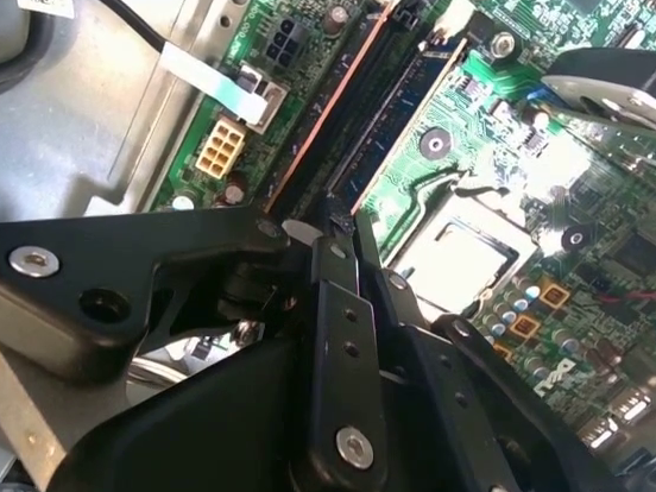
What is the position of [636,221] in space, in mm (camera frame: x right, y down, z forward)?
(128, -10, 195)

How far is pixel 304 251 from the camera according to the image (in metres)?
0.121

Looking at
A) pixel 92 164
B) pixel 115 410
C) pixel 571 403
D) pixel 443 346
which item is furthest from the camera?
pixel 571 403

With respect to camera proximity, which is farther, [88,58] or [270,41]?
[88,58]

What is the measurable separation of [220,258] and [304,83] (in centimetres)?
8.7

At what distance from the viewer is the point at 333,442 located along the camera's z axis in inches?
2.47

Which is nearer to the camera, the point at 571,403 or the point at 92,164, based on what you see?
the point at 92,164

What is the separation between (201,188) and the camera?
0.174 meters

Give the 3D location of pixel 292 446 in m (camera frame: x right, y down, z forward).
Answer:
(-0.005, 0.028, 0.065)

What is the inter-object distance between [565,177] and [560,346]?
8.4 cm

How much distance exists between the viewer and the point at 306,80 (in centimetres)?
16.0

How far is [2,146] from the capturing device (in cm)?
18.2

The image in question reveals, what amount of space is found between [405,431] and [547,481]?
1.12 inches

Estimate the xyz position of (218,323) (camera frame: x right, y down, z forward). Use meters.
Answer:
(-0.025, 0.018, 0.105)

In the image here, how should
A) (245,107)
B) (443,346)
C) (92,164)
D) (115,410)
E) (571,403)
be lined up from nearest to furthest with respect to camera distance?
(115,410) → (443,346) → (245,107) → (92,164) → (571,403)

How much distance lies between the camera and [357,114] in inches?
6.38

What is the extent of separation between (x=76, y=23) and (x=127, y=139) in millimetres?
43

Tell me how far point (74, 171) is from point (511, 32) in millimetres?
173

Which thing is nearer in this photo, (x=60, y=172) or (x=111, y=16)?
(x=111, y=16)

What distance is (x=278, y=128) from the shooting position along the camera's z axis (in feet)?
0.542

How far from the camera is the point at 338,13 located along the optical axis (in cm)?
14.9

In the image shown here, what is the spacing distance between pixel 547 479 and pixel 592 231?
0.461 feet

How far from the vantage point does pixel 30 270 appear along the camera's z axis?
0.067 metres
